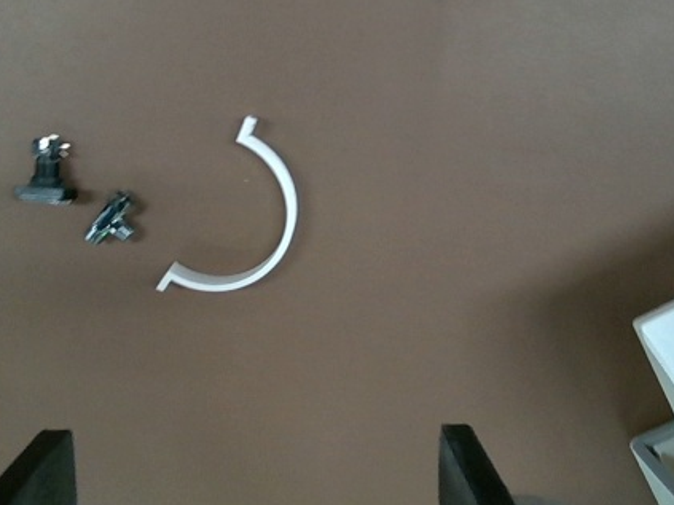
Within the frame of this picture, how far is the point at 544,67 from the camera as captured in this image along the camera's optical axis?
57.0 centimetres

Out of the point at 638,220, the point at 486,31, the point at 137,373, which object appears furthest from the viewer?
the point at 137,373

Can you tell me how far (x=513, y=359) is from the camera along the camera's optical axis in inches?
25.52

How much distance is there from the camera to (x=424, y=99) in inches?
22.74

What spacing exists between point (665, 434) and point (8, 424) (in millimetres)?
691

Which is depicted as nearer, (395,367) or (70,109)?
(70,109)

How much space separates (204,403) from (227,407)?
2.4cm

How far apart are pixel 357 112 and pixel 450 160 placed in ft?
0.33

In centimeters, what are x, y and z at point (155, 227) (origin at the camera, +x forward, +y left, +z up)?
(61.0, 18.3, 2.6)

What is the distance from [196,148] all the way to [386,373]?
0.30 metres

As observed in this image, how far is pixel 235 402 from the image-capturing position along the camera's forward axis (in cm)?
66.1

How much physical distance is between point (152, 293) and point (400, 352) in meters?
0.26

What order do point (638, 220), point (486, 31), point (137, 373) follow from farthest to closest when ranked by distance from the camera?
1. point (137, 373)
2. point (638, 220)
3. point (486, 31)

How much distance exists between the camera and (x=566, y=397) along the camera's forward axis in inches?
25.95

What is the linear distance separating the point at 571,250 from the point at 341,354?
250mm

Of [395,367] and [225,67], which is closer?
[225,67]

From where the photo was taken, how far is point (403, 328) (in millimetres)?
639

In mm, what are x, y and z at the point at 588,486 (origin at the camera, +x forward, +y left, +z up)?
(687, -265, -247)

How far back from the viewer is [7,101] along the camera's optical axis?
576mm

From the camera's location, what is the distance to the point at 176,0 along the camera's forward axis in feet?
1.81

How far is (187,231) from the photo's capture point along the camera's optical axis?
0.61m

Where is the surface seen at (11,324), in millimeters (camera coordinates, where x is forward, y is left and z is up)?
(638, 344, -76)

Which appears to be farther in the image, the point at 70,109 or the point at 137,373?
the point at 137,373
